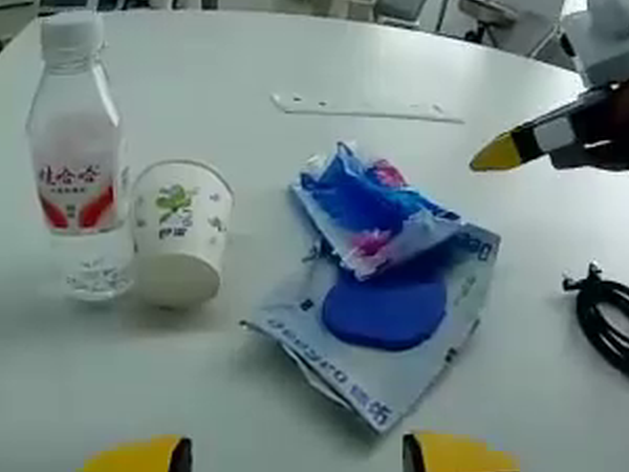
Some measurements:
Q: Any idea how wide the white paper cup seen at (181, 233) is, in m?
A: It measures about 0.06 meters.
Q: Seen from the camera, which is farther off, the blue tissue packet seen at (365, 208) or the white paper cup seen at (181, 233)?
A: The farther one is the blue tissue packet.
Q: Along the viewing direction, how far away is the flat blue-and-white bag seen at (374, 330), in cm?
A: About 27 centimeters from the camera.
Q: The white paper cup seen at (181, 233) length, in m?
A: About 0.10 meters.
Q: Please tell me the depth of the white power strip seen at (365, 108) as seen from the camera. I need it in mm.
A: About 580 millimeters from the camera.
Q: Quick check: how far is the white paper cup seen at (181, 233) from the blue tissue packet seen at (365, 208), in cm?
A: Approximately 15 centimeters.
